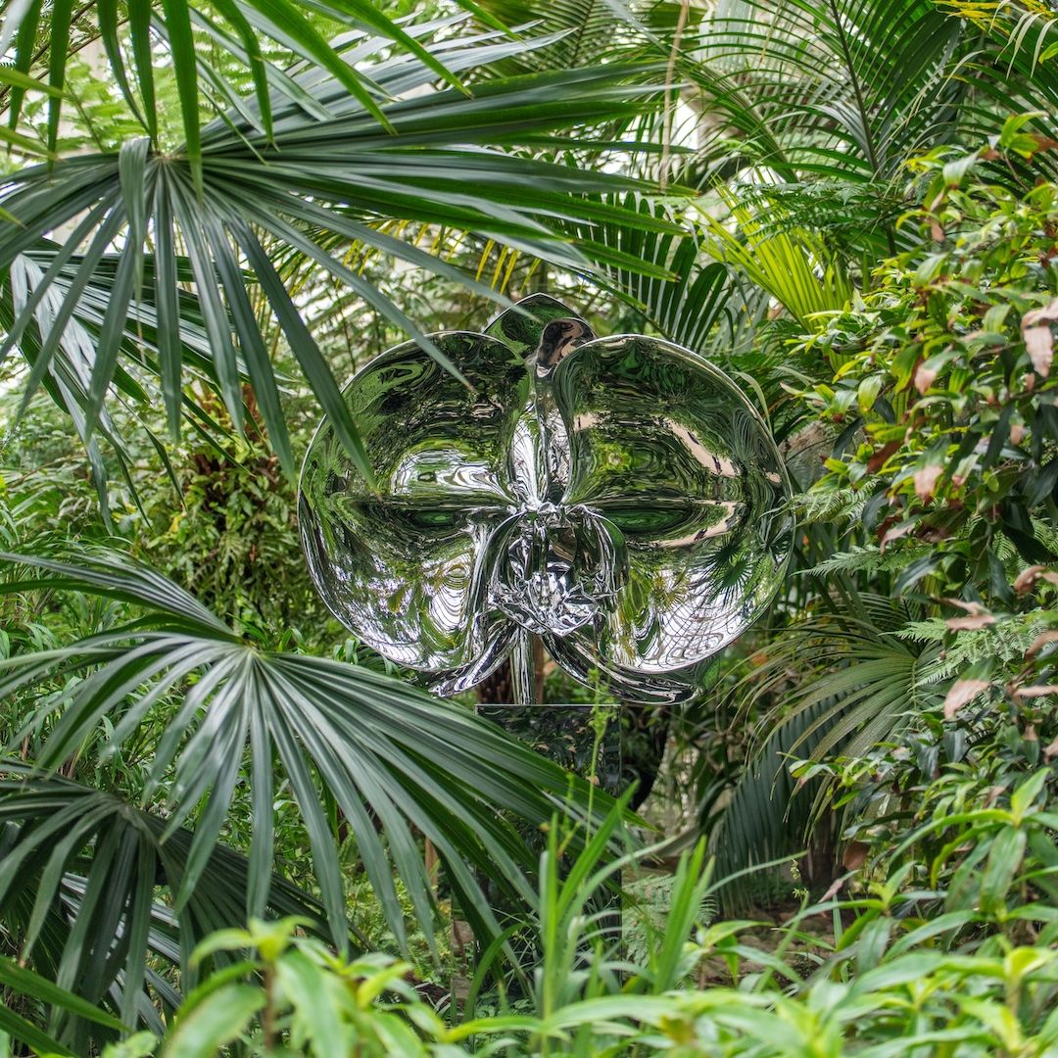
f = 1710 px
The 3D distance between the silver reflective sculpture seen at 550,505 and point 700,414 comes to 36 centimeters.
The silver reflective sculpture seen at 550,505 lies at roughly 351 centimeters from the camera.
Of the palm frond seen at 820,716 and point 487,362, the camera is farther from the palm frond seen at 820,716.
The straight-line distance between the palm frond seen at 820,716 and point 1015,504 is 127 centimeters.
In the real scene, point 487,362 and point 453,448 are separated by 19 centimeters, point to point.
